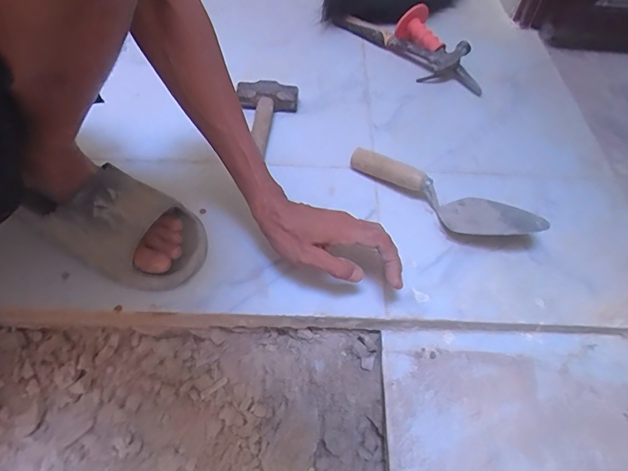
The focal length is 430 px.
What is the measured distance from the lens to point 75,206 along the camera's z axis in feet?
1.614

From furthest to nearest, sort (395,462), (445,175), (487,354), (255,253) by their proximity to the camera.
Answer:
(445,175) > (255,253) > (487,354) > (395,462)

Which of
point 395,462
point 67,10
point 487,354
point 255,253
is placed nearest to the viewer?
point 67,10

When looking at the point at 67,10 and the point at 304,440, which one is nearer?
the point at 67,10

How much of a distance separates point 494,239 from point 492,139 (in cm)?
23.6

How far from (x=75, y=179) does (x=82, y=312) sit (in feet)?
0.544

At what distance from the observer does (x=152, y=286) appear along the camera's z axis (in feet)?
1.661

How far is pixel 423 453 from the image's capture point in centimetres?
44.7

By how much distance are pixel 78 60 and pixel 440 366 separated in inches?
18.26

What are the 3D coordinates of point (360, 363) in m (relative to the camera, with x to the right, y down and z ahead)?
(0.057, 0.159, 0.528)

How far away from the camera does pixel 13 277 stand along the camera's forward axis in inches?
20.93

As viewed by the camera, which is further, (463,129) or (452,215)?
(463,129)

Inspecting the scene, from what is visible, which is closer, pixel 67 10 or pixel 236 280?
pixel 67 10

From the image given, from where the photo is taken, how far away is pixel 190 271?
1.695ft

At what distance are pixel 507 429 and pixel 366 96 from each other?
1.851 ft

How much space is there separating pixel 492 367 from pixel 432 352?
0.069m

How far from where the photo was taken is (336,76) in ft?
2.691

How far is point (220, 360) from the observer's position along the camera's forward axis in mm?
532

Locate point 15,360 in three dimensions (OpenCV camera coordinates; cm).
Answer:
(-37.3, 15.6, 53.5)

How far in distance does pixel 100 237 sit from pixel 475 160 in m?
0.550

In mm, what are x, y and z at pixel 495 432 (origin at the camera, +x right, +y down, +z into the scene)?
(195, 211, 459)

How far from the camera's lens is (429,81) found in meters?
0.804

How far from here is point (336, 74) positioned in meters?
0.822
